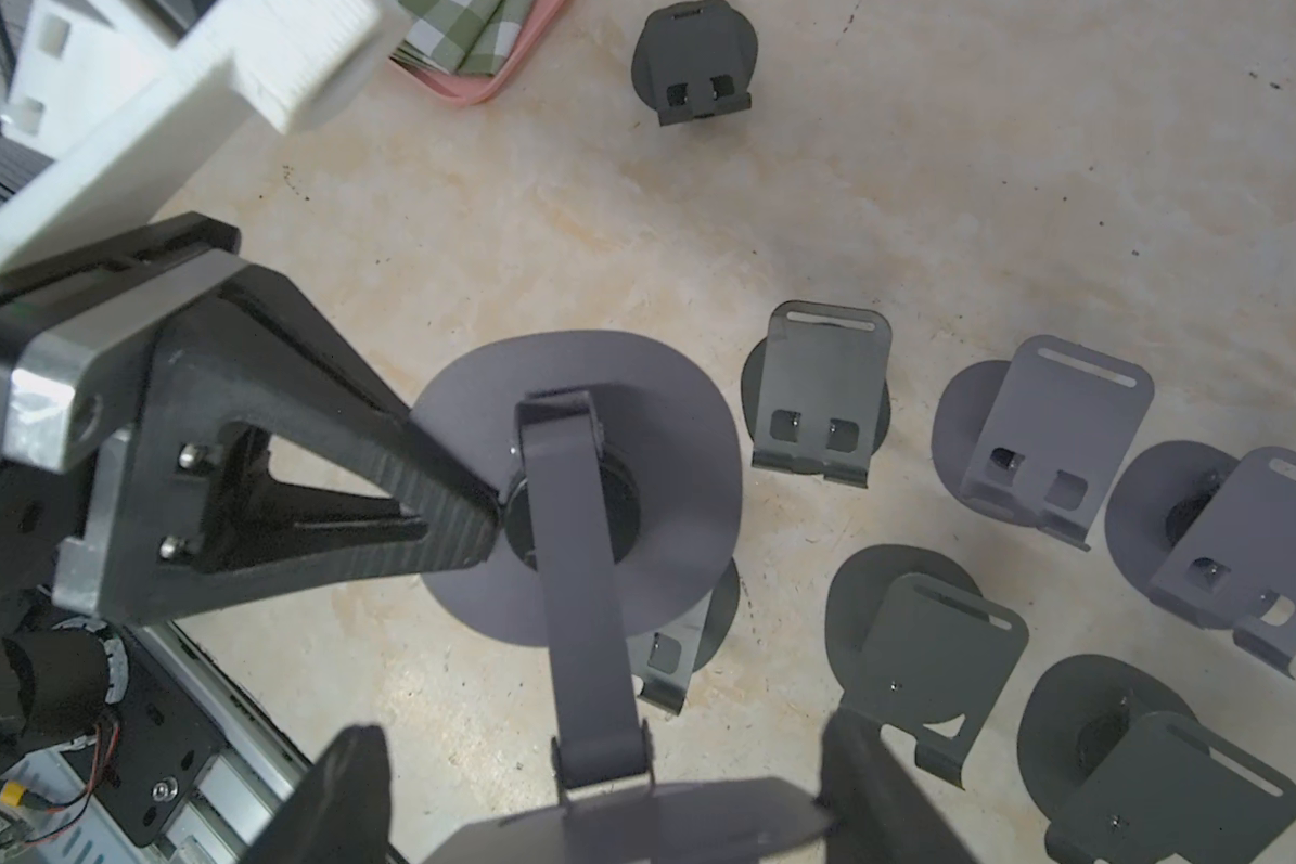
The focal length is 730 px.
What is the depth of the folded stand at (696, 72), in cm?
49.7
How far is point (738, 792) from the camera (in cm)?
9.7
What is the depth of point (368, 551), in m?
0.17
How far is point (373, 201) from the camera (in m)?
0.51
